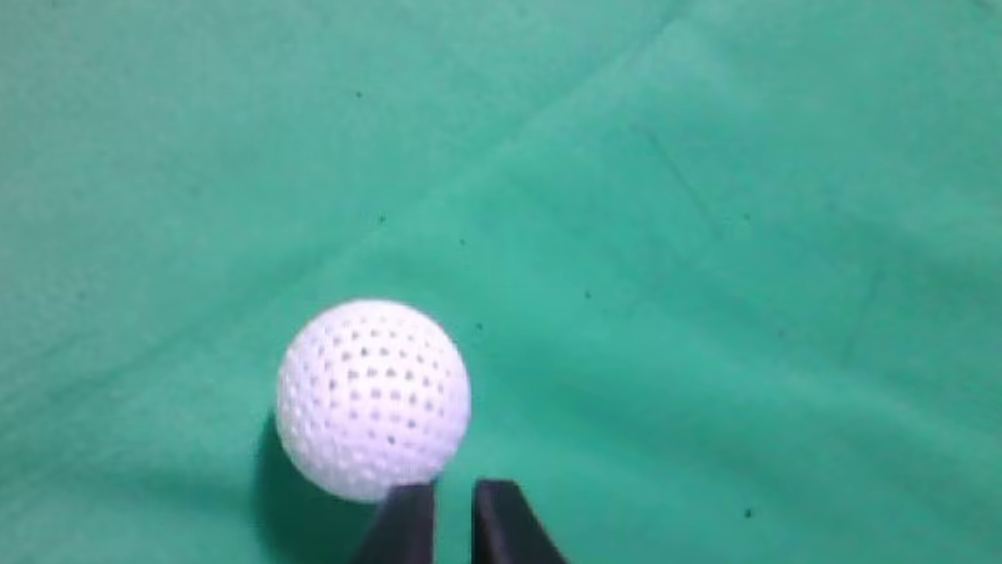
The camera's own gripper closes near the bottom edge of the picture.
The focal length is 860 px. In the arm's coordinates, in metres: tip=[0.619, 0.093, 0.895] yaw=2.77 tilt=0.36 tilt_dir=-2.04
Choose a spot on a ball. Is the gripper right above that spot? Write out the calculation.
Ball: pixel (370, 381)
Spot straight below the gripper: (441, 452)
Error right in the picture ≈ -0.015 m
Error up in the picture ≈ 0.021 m
Picture right, in the arm's axes = (cos(yaw), sin(yaw)) = (cos(2.77), sin(2.77)) = (-0.932, 0.363)
Picture up, in the arm's axes = (-sin(yaw), cos(yaw)) = (-0.363, -0.932)
Move = error right × picture right + error up × picture up = -0.015 × (-0.932, 0.363) + 0.021 × (-0.363, -0.932) = (0.006, -0.025) m
New position = tip + move = (0.619, 0.093) + (0.006, -0.025) = (0.625, 0.068) m
Length of the move = √(0.006² + (-0.025)²) = 0.026 m
Lined up (within 0.02 m)? 0.026 ≥ 0.02, so no
